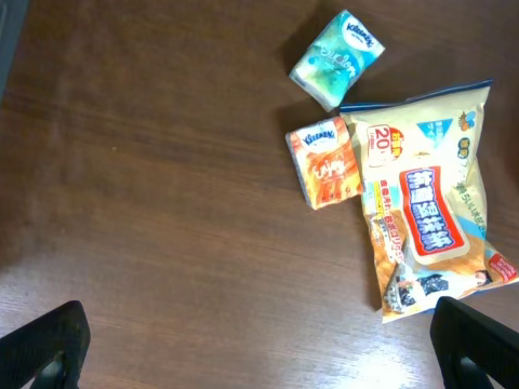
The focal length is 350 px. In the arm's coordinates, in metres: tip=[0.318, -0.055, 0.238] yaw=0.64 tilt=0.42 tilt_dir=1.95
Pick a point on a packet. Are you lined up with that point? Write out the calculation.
Packet: at (344, 50)
Where the gripper would land: (232, 215)
Gap right in the image: about 0.098 m
Gap up in the image: about 0.152 m
Image right, in the arm's axes = (cos(yaw), sin(yaw)) = (cos(0.64), sin(0.64)) = (0.802, 0.597)
Image up, in the arm's axes = (-sin(yaw), cos(yaw)) = (-0.597, 0.802)
Move = gap right * image right + gap up * image up = 0.098 * (0.802, 0.597) + 0.152 * (-0.597, 0.802) = (-0.012, 0.180) m
Goal = tip + move = (0.318, -0.055) + (-0.012, 0.180) = (0.306, 0.125) m
Length of the move = sqrt((-0.012)^2 + 0.180^2) = 0.180 m
Lined up (within 0.02 m)? 0.180 >= 0.02, so no
